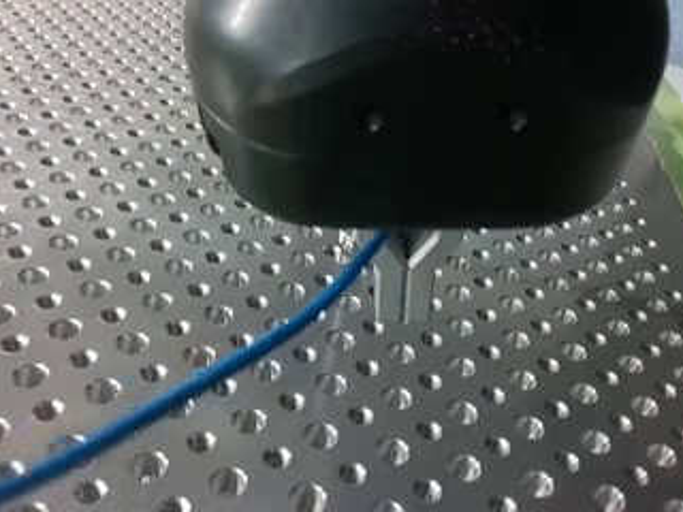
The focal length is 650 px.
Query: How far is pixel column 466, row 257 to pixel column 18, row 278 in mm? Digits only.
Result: 162
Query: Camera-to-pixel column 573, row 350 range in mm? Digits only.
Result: 227
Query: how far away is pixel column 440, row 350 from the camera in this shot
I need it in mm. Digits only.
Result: 212
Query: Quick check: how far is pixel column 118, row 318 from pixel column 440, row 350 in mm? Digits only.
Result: 103
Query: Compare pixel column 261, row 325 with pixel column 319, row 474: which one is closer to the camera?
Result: pixel column 319, row 474
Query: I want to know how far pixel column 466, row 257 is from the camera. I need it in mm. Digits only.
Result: 261
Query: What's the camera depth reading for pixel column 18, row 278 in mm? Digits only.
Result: 208
